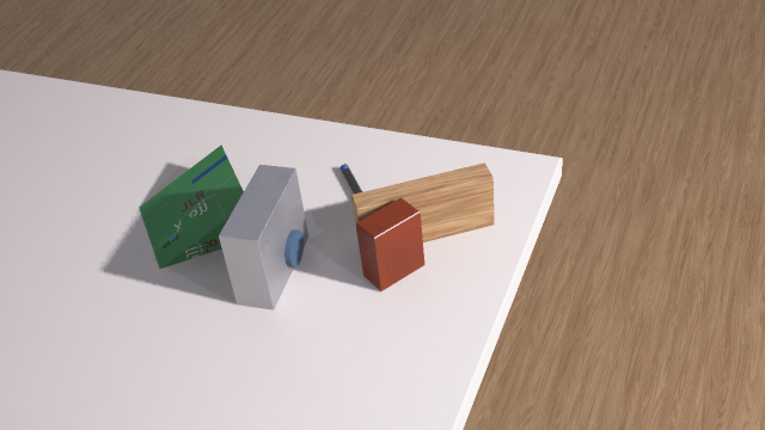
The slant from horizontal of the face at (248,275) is 90°.
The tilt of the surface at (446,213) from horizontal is 90°.
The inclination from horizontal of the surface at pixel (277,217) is 89°.
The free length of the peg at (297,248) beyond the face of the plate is 0.006 meters.
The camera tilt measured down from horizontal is 41°.
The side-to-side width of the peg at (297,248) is 0.040 meters.
